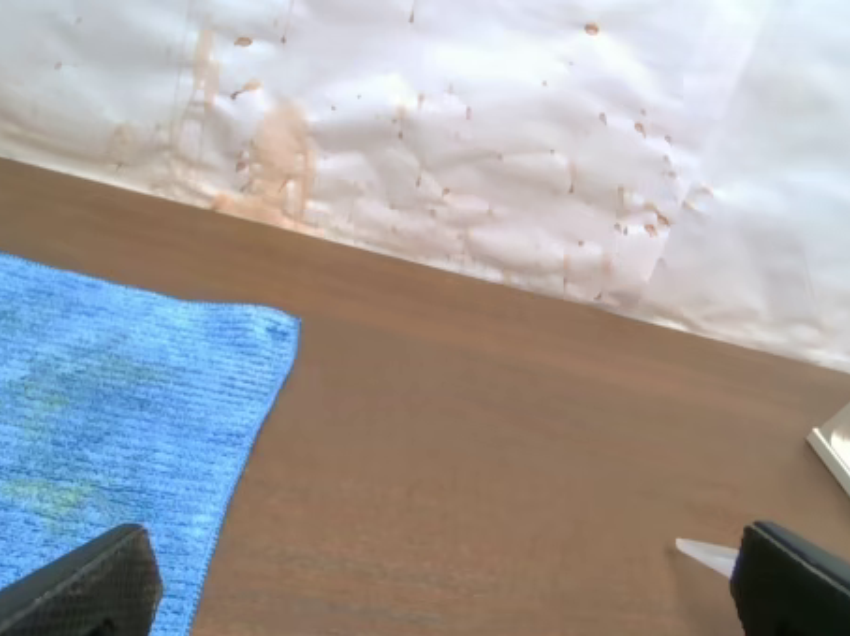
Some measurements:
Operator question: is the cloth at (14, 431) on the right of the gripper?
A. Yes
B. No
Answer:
B
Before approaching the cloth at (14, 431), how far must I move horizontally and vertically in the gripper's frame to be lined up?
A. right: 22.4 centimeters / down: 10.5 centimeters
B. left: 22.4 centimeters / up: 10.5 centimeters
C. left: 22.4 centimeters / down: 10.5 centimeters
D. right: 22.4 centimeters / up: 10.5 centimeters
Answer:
C
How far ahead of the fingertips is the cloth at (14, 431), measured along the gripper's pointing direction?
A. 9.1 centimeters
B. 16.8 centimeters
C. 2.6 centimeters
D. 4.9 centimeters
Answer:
B
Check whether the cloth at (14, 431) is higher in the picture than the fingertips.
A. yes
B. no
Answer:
A
